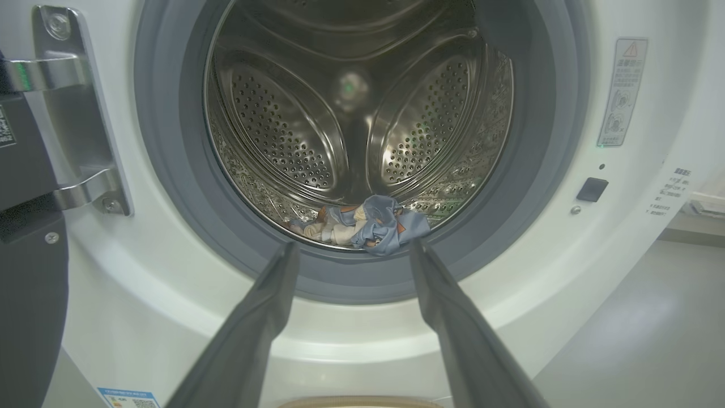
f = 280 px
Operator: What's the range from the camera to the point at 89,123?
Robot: The depth is 0.163 meters.
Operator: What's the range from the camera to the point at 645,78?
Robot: The depth is 0.186 meters.
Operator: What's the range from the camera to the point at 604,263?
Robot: The depth is 0.258 meters.
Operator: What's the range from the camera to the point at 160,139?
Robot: The depth is 0.178 meters.
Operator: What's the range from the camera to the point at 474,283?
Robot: The depth is 0.284 meters.
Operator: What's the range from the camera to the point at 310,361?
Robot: The depth is 0.299 meters.
